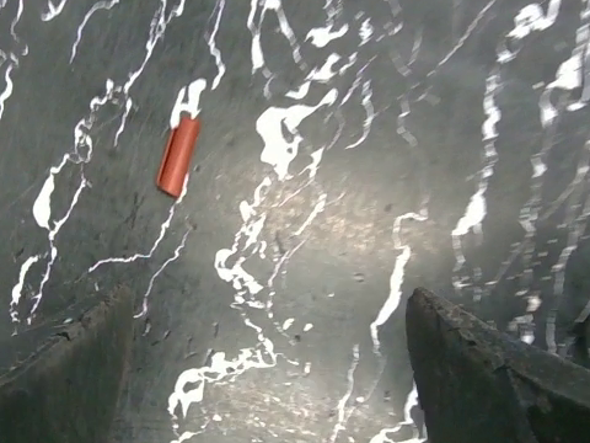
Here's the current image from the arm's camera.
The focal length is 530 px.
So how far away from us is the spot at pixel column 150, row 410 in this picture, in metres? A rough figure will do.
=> Approximately 0.28 m.
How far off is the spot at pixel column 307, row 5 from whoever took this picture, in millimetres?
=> Approximately 301 mm.
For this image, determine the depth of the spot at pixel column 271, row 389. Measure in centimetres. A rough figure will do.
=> Approximately 29 cm.
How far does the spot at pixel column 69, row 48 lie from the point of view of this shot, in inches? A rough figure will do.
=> Approximately 11 in.
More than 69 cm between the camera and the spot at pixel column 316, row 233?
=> No.
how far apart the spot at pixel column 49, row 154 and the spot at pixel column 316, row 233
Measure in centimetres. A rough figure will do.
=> Approximately 15 cm.
